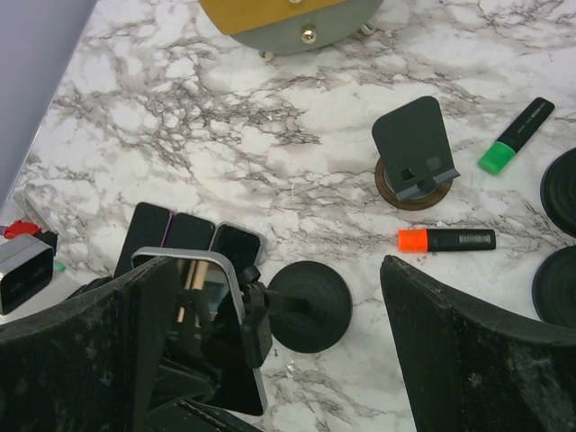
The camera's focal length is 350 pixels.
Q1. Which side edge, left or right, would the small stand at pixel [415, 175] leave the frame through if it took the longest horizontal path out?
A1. left

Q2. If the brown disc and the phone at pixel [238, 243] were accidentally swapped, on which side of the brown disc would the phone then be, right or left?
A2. right

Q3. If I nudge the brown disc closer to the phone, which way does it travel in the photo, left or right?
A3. left

